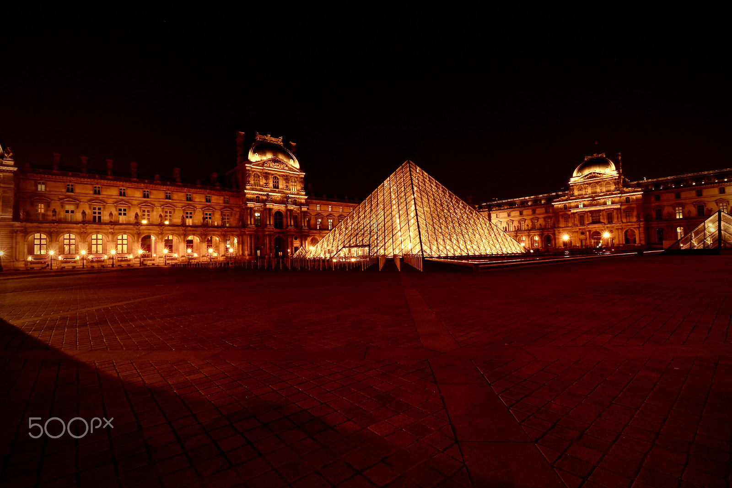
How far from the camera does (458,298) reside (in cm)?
732

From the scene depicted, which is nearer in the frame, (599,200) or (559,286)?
(559,286)

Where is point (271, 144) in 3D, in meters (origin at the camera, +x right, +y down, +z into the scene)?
(-12.78, -13.39, 45.25)

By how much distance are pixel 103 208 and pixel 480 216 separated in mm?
37326

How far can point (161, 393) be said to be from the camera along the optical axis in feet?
8.95

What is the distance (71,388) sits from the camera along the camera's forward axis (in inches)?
112

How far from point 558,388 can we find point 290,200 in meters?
44.8

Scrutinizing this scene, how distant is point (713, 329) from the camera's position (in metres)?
4.27

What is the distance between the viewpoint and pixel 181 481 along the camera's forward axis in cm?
168

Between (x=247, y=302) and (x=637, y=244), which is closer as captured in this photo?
(x=247, y=302)

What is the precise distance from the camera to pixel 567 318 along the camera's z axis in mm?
5098

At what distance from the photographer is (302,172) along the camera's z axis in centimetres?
4709

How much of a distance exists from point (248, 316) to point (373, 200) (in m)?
20.9

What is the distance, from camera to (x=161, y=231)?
37.1 meters

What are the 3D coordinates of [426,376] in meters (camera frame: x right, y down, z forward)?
(0.53, 1.18, 2.97)

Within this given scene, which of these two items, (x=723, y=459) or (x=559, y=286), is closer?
(x=723, y=459)

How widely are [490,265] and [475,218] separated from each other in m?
12.9

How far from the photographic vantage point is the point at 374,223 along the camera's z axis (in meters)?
23.4

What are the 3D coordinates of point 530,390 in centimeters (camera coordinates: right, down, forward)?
(131, 116, 265)

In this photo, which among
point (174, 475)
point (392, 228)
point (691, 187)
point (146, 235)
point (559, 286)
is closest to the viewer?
point (174, 475)

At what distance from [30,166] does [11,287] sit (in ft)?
87.3

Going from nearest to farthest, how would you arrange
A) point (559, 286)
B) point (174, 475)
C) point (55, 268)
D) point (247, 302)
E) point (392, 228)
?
point (174, 475) < point (247, 302) < point (559, 286) < point (392, 228) < point (55, 268)

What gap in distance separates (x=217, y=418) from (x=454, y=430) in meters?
1.59
